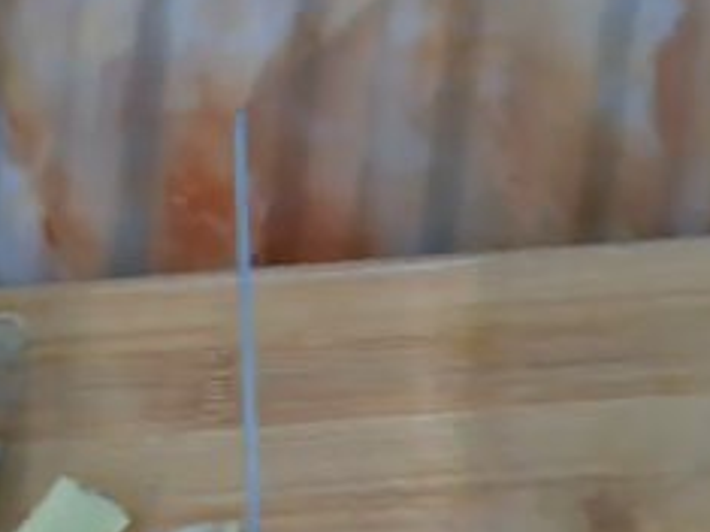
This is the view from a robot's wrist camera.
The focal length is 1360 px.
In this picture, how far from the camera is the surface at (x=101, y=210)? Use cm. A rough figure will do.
35

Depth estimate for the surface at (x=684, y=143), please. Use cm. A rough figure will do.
37

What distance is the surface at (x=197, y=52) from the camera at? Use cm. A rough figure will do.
36

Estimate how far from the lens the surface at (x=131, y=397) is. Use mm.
337

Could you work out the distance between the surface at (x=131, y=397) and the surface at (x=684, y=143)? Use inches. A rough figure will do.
6

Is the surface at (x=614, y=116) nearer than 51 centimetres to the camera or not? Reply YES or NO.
YES

